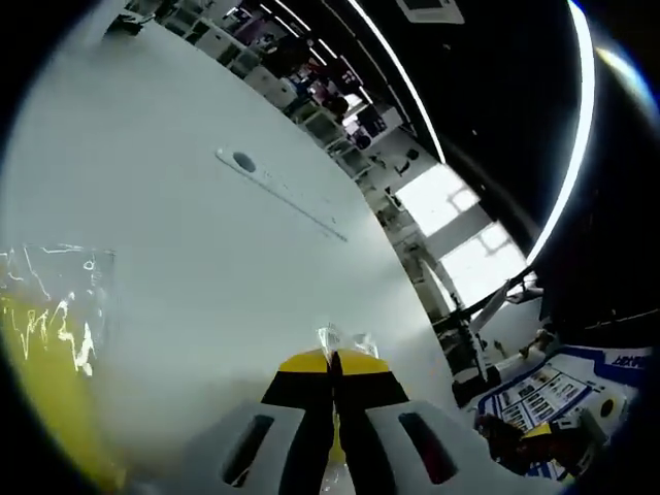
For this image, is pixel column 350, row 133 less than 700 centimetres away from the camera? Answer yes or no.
Yes.

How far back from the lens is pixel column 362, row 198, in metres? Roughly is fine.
0.97

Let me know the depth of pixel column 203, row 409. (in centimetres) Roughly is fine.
8

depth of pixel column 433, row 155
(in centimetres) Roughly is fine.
528

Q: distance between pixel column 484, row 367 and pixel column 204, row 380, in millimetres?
965

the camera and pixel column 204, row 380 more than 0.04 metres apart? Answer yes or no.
Yes.

